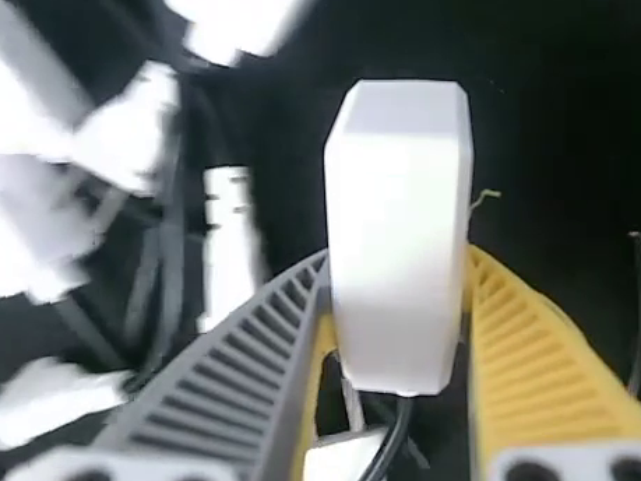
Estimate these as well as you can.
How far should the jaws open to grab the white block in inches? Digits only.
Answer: 0.9
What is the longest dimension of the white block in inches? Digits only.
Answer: 2.3
